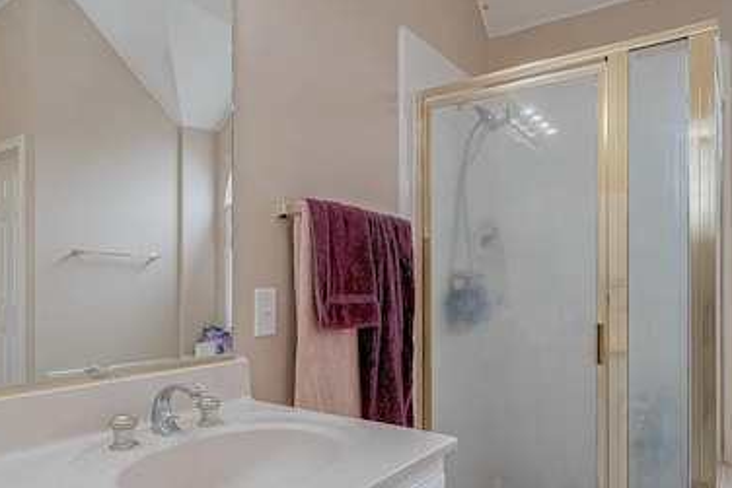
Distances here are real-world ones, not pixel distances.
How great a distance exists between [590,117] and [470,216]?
47 cm

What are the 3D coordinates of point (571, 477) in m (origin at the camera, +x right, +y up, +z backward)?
(0.63, -0.73, -1.82)

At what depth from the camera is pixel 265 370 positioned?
1385 millimetres

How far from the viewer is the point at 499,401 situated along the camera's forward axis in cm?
201

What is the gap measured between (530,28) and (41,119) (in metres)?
2.36

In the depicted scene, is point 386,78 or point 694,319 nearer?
point 694,319

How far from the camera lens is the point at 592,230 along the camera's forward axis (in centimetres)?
182

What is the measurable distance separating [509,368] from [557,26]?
1603 millimetres

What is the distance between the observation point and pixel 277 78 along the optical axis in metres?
1.48

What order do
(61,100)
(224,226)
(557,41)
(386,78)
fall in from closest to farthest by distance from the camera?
(61,100)
(224,226)
(386,78)
(557,41)

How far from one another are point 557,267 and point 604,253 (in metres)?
0.15

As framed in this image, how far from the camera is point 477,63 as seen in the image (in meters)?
2.71

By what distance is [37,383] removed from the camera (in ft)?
2.95

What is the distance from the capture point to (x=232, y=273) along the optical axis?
4.26ft

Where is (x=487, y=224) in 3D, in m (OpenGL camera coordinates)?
(0.40, 0.06, -2.03)

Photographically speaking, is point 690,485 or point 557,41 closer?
point 690,485

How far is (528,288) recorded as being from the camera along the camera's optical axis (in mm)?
1941

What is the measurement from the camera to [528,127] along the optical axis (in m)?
1.98

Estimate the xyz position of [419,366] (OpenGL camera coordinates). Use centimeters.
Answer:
(18, -44, -202)

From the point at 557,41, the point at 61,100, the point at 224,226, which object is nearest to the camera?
the point at 61,100

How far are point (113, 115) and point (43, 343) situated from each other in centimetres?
47

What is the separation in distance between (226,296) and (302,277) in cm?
21
